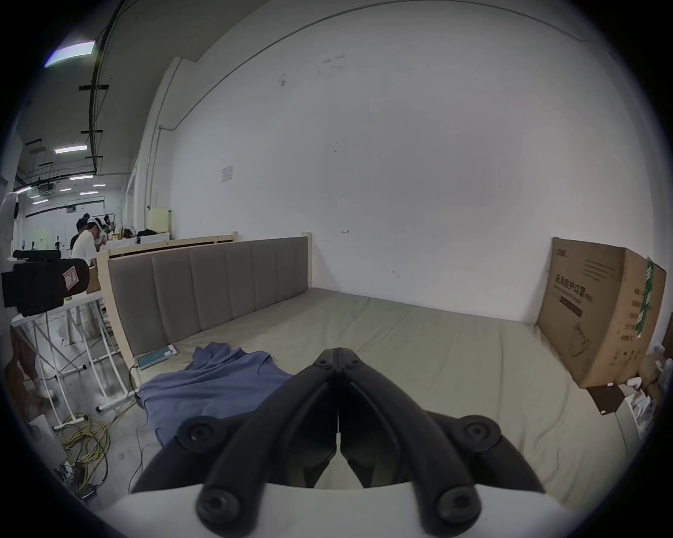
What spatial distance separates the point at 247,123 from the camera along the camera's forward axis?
151.1 cm

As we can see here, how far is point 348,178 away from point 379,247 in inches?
18.81

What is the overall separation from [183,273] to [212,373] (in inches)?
15.62

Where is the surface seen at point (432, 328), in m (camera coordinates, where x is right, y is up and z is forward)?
(0.437, -0.266, 0.814)

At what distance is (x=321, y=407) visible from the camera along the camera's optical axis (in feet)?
0.233

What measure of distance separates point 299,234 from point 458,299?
1131 millimetres

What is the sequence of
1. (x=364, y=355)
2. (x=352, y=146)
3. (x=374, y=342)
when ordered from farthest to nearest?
(x=352, y=146) > (x=374, y=342) > (x=364, y=355)

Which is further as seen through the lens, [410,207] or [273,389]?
[410,207]

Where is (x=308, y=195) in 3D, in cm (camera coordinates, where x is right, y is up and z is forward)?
(-19.4, 51.5, 132.6)

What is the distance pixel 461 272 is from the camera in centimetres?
94.7

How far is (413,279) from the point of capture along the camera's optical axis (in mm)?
1089

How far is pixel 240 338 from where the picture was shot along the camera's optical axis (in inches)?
27.28

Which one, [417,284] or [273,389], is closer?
[273,389]

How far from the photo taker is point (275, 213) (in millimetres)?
1496

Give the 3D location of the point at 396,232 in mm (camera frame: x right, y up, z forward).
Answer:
(343, 210, 1095)

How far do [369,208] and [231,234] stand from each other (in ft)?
4.635

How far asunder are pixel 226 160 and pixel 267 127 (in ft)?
2.129

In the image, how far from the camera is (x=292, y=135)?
129.9 cm

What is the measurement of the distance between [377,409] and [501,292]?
1.186 m

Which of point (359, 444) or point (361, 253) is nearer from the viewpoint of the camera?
point (359, 444)

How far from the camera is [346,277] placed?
1293 millimetres

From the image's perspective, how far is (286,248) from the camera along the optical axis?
3.729ft

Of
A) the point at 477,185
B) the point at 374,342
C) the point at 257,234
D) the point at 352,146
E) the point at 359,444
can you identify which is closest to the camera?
the point at 359,444
